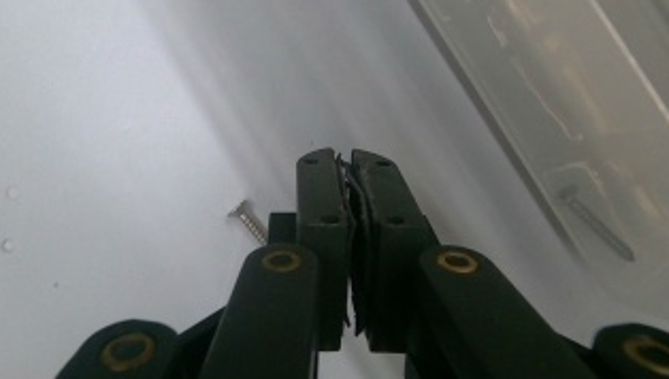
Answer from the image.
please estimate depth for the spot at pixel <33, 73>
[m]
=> Maybe 0.13 metres.
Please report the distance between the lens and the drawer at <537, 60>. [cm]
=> Estimated at 14 centimetres.
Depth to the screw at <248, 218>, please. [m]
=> I'd say 0.13 metres.
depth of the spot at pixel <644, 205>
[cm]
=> The spot at pixel <644, 205> sits about 14 centimetres away.
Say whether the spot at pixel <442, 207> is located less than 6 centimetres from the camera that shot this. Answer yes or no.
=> no
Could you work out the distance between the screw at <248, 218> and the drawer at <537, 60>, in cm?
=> I'd say 10 centimetres.
